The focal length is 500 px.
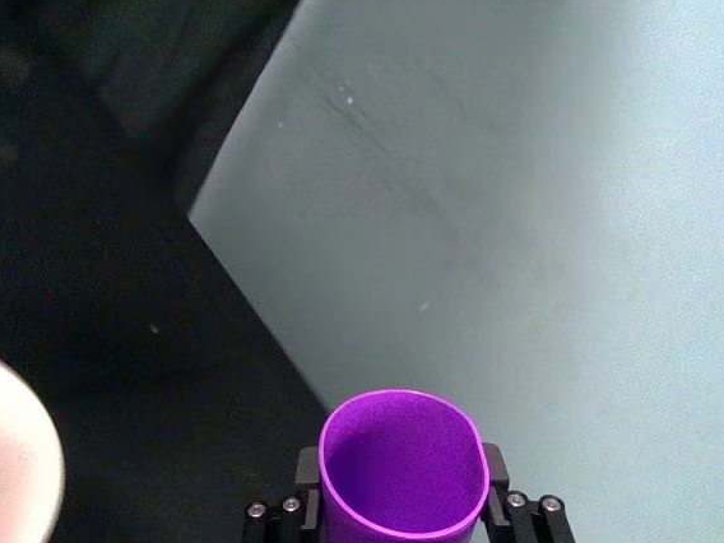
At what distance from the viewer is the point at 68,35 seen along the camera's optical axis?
0.74m

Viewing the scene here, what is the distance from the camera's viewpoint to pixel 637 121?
610 mm

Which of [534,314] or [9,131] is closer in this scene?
[9,131]

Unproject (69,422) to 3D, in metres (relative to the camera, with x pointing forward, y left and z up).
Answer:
(0.311, 0.183, -0.095)

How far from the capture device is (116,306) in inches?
15.76

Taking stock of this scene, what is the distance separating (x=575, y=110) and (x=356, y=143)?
0.33 metres

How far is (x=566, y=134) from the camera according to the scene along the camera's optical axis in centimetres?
65.2

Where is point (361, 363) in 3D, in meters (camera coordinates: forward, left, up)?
(0.805, 0.001, -0.149)

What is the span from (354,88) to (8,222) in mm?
556

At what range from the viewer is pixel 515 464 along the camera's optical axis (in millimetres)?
682

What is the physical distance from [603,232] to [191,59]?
0.68m

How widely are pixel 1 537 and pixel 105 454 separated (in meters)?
0.13

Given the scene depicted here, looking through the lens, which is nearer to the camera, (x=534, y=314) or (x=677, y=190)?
(x=677, y=190)

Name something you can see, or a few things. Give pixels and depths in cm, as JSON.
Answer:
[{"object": "cup", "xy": [403, 483], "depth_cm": 16.7}]

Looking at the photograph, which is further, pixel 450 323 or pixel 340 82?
pixel 340 82

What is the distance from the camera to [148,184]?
56.9 cm

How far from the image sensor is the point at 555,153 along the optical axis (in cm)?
65.8

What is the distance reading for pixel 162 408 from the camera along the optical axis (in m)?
0.36
